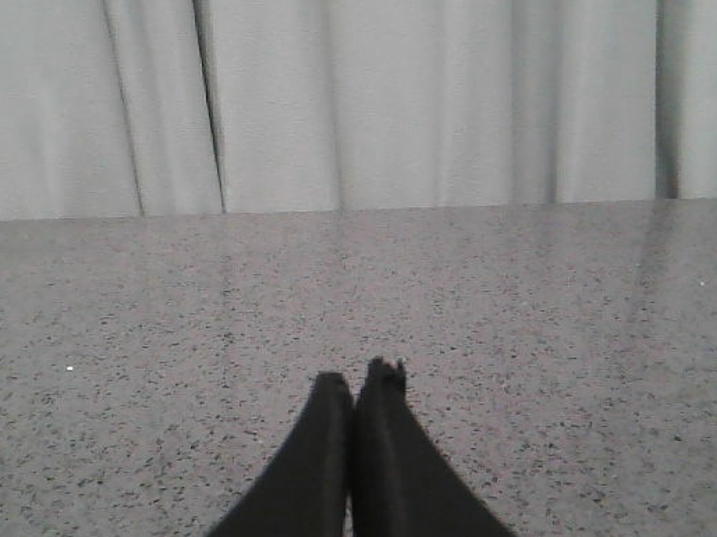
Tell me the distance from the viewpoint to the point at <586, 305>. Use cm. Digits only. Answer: 42.2
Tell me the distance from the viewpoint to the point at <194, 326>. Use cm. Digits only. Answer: 40.4
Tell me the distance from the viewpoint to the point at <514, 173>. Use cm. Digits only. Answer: 63.6
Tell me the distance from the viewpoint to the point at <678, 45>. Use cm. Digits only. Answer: 61.0
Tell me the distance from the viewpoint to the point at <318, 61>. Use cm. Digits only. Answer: 57.7
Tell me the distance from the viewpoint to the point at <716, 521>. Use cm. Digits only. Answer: 25.1
